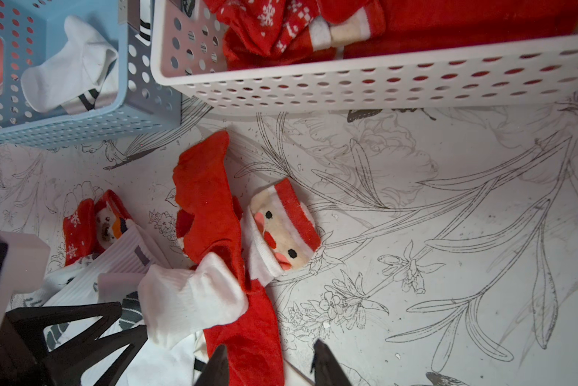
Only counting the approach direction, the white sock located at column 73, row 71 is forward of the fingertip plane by 329 millimetres.
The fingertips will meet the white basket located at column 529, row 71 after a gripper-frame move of 135 millimetres right, 93 millimetres up and 87 millimetres forward.
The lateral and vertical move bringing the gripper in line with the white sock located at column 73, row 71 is 276 millimetres left and 102 millimetres up.
